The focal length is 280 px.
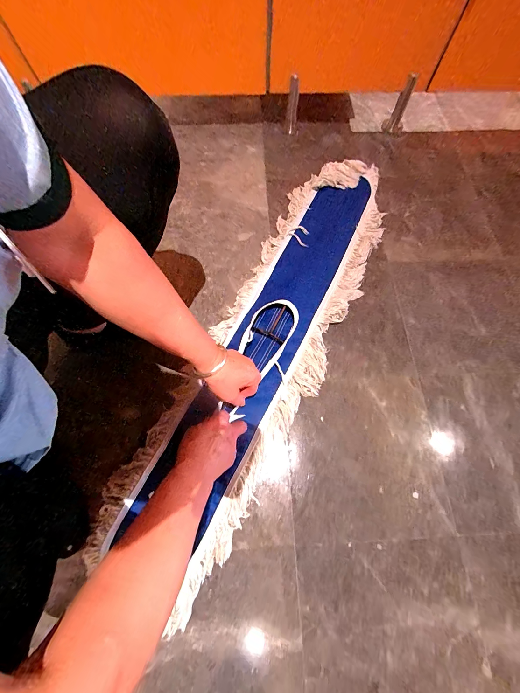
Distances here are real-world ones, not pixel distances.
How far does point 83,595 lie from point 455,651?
0.590 meters

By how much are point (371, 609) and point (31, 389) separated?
60.2 centimetres

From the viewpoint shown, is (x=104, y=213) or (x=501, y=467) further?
(x=501, y=467)

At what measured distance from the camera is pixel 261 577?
476 millimetres

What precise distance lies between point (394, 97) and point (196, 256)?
706mm

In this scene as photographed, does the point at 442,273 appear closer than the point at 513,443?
No

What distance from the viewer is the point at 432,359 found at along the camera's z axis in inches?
23.91

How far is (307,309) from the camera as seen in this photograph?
0.619 meters

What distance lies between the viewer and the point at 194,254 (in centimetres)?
69.2

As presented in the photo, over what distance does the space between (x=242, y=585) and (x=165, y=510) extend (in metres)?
0.309

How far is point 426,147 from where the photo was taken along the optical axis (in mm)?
773

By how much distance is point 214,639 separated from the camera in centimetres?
44.9

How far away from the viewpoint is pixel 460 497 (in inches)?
20.51

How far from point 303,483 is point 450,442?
306 millimetres

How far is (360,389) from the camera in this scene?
0.578 metres

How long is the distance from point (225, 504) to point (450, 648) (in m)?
0.423

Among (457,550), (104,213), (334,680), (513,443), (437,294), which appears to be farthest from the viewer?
(437,294)

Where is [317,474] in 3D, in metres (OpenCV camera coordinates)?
(0.110, 0.247, 0.532)

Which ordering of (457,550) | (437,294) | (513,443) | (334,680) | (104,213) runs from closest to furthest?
(104,213) → (334,680) → (457,550) → (513,443) → (437,294)

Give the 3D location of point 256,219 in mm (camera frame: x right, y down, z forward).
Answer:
(-8, -339, 735)

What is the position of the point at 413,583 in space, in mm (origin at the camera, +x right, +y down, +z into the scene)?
(262, 405, 472)

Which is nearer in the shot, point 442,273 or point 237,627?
point 237,627

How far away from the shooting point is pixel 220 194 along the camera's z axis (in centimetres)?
75.6
